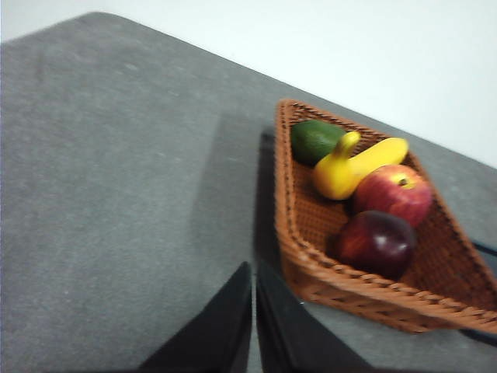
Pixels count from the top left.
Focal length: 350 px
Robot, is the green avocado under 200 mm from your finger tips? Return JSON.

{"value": false}

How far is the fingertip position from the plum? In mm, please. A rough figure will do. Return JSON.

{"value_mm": 187}

